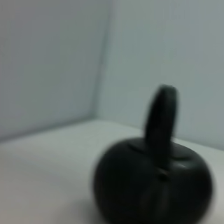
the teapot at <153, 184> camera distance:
0.397 meters
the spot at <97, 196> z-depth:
0.442 meters
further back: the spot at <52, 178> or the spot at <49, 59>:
the spot at <49, 59>
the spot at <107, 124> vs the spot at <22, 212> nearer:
the spot at <22, 212>
